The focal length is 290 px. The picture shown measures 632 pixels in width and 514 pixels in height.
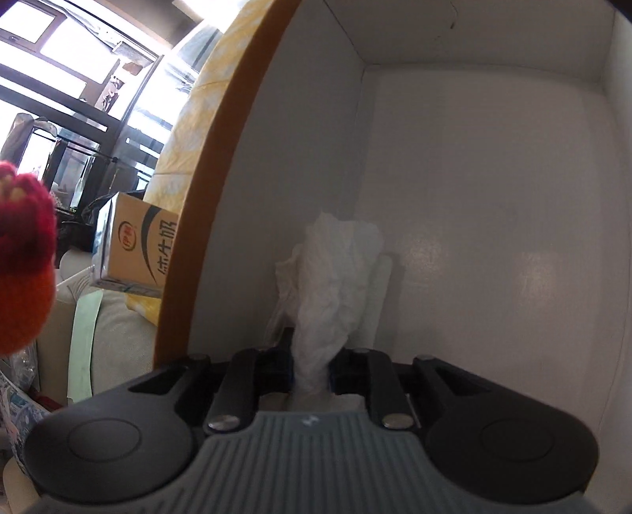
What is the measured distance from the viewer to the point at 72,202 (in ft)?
4.845

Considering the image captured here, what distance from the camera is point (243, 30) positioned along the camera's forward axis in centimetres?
29.8

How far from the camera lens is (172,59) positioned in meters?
1.490

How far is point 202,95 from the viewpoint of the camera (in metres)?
0.292

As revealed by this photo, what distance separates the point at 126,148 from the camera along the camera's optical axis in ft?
5.004

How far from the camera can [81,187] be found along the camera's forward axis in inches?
57.05

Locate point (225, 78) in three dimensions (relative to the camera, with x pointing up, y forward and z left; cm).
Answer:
(21.4, 27.7, 9.9)

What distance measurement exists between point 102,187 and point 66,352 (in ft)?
4.645

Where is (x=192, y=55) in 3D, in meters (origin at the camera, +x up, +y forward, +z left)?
(1.246, 1.311, 0.706)

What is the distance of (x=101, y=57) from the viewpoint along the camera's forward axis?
1884mm

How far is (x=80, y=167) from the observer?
70.15 inches

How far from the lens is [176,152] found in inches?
11.25

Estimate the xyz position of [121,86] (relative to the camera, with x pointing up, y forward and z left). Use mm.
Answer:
(1736, 2017, 1843)
